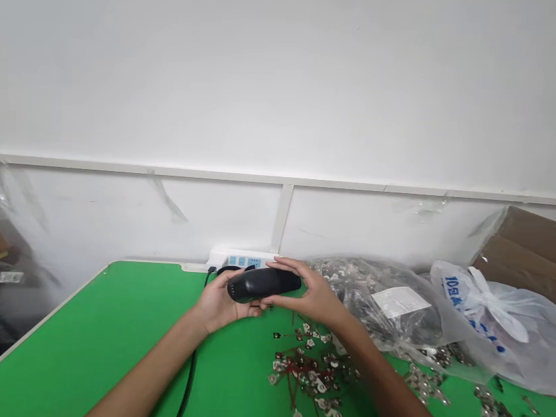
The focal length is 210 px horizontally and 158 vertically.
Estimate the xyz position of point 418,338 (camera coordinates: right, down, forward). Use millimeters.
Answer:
(259, 319, 409)

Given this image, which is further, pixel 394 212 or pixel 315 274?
pixel 394 212

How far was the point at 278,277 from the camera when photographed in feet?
1.230

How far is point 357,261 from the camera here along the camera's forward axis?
56.4 centimetres

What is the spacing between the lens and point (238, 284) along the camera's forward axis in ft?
1.131

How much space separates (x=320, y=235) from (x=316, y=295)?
25.3 cm

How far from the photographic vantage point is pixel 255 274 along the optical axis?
1.152 feet

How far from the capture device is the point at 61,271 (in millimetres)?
655

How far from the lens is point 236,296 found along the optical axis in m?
0.343

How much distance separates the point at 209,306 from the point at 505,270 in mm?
773

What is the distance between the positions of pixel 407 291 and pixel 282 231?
31.7cm

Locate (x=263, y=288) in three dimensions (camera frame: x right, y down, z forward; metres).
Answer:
(-0.024, 0.172, 0.349)

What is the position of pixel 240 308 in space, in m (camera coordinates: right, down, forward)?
(-0.068, 0.241, 0.394)

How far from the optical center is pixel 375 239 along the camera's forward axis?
600 millimetres

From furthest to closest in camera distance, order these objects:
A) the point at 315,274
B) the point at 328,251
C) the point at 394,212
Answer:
the point at 328,251, the point at 394,212, the point at 315,274

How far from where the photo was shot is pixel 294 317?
1.500 ft

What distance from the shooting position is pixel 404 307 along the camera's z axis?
43.8 cm

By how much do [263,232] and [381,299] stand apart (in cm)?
32.3

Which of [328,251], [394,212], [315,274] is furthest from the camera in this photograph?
[328,251]

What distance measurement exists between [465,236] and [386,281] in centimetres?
33.6

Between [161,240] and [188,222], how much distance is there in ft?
0.386

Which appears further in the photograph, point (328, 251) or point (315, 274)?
point (328, 251)
